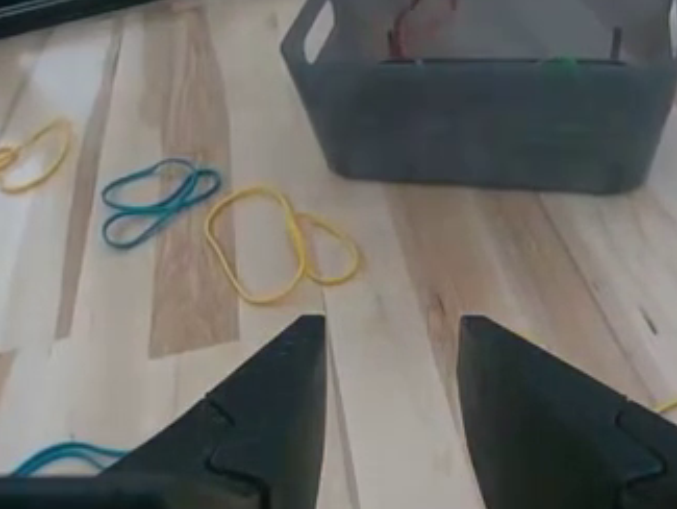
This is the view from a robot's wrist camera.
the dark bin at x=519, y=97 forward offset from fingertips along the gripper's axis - 212 mm
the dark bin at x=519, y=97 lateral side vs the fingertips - right
